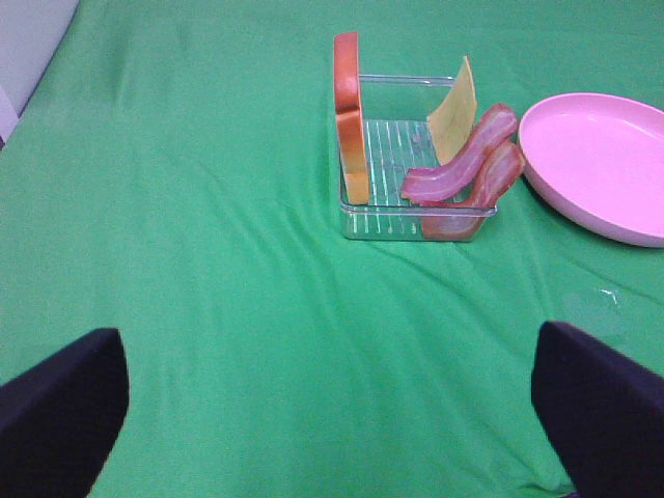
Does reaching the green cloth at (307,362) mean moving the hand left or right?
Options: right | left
left
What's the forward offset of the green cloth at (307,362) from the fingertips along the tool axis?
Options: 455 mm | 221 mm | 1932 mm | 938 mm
221 mm
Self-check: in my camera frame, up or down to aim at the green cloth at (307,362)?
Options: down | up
down
